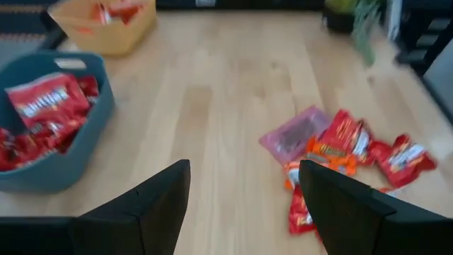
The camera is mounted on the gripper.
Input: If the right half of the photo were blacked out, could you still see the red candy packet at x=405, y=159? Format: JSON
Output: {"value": "no"}
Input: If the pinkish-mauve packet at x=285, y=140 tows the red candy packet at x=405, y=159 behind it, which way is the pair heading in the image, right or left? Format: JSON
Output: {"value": "left"}
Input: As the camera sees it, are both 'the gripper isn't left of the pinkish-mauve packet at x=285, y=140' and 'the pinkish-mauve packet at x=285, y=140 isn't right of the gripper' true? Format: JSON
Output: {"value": "no"}
